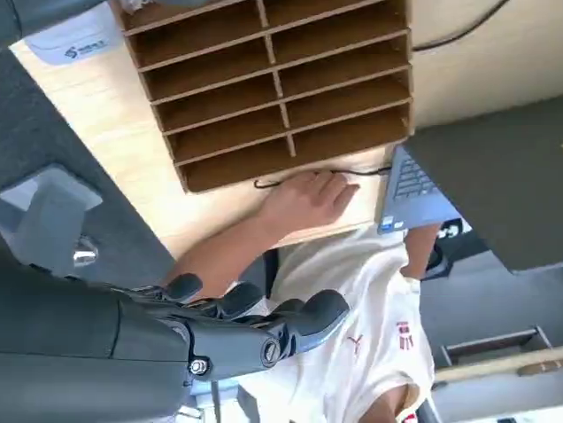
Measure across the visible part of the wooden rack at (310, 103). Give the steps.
Actual size: about 21.1 cm
Edges: (147, 95), (411, 91)
Size in the image = sqrt((411 - 147)^2 + (95 - 91)^2) = 264 px
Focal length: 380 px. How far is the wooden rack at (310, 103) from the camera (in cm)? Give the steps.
Distance from the camera = focal length * actual size / size in the image = 380 * 21.1 / 264 = 30.4 cm
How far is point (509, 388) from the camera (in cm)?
249.7
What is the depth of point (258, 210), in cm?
60.5
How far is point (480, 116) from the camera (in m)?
0.509
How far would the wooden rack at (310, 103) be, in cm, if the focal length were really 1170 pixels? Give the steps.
Distance from the camera = focal length * actual size / size in the image = 1170 * 21.1 / 264 = 93.5 cm
